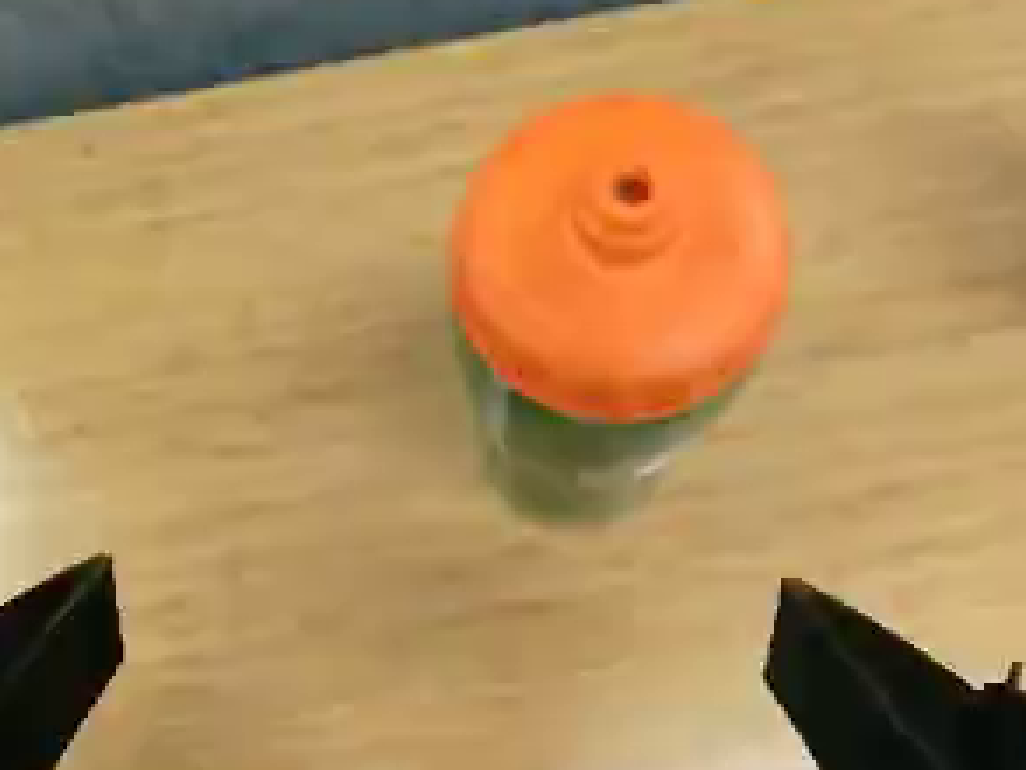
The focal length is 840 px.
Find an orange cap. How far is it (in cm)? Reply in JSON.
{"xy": [614, 243], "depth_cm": 16.2}
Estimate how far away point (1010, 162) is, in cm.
38.6
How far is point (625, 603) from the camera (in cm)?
34.9
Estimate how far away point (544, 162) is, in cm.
17.4
